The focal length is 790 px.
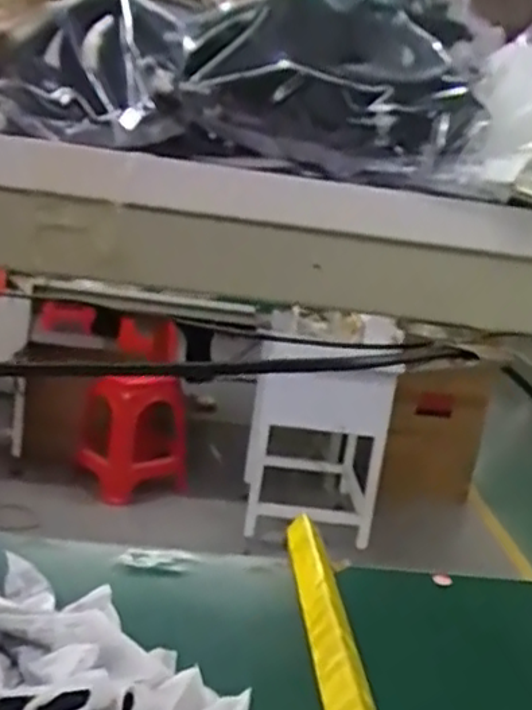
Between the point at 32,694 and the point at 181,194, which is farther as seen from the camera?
the point at 32,694

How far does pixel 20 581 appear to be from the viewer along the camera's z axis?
857 millimetres

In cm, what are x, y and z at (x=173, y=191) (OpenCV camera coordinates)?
(-3.4, -6.0, 29.4)

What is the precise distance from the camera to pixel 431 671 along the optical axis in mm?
865

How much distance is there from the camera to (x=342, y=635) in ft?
2.69

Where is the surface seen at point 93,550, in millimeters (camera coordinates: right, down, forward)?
(-219, 249, 1013)

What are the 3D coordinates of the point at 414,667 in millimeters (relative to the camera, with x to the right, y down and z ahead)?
(166, 349, 871)

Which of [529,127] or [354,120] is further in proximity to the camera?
[529,127]

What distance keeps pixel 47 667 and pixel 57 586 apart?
0.35m

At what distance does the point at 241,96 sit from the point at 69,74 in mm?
113

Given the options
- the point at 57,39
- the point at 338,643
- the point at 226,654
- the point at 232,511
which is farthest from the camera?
the point at 232,511

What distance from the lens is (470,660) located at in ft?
2.87

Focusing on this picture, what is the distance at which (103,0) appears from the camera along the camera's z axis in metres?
0.33

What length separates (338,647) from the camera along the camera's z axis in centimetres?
80.2

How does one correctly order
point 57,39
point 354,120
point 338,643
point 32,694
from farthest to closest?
1. point 338,643
2. point 32,694
3. point 57,39
4. point 354,120

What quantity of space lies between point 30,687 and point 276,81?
0.51 meters

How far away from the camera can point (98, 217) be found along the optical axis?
0.30m

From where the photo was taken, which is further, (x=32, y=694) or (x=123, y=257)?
(x=32, y=694)

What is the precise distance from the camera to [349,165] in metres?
0.30

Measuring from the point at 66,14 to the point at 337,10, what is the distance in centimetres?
10.9

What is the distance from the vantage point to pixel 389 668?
2.855 feet

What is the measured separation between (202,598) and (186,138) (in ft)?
2.58

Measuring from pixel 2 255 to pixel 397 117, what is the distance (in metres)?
0.15
